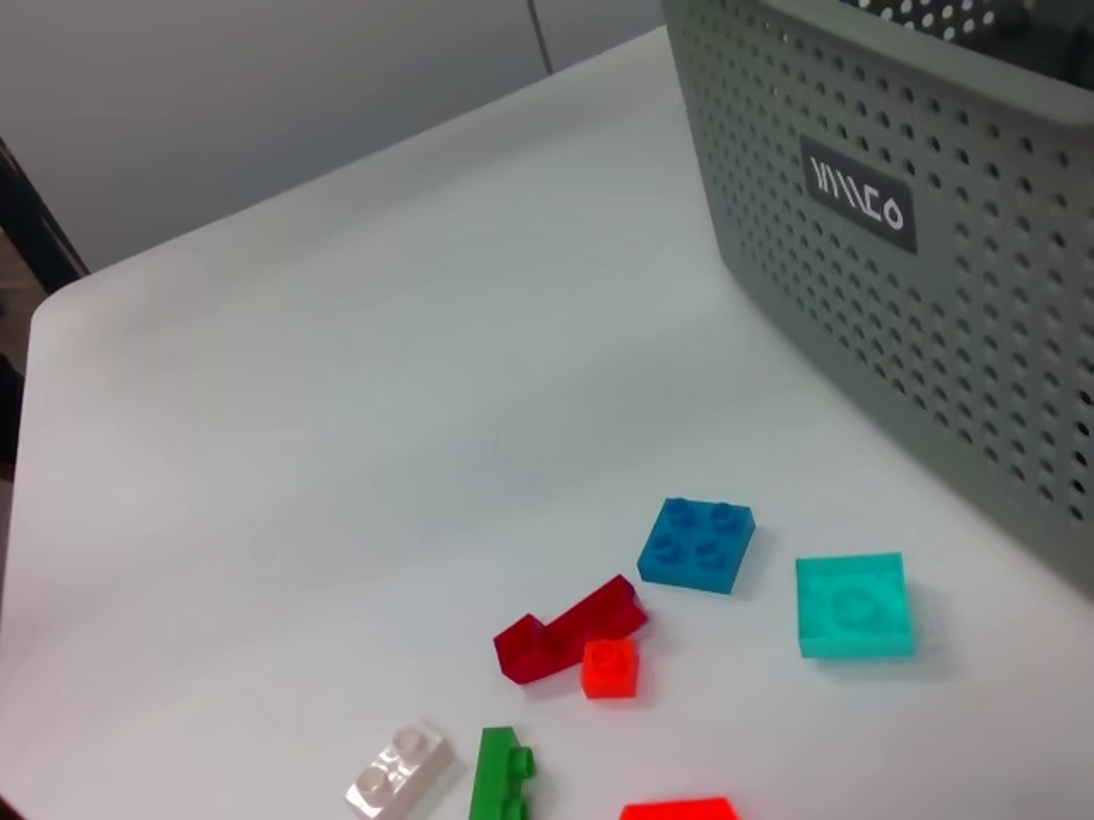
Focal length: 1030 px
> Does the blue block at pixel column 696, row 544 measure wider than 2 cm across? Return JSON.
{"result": true}
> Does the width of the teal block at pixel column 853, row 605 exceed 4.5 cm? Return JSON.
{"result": false}
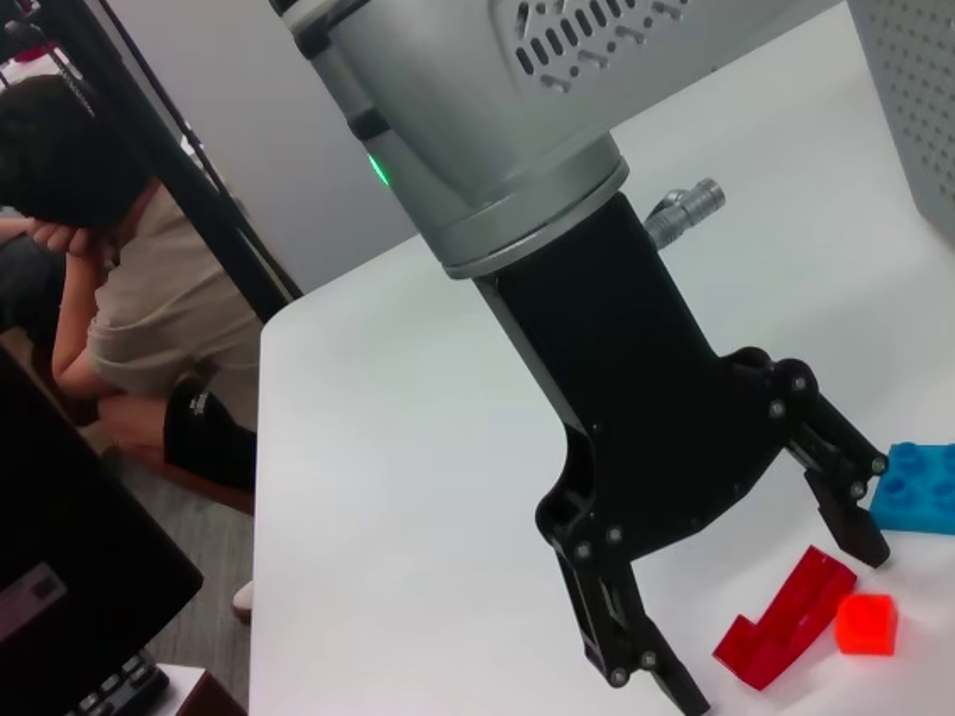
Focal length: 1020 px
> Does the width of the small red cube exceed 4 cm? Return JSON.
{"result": false}
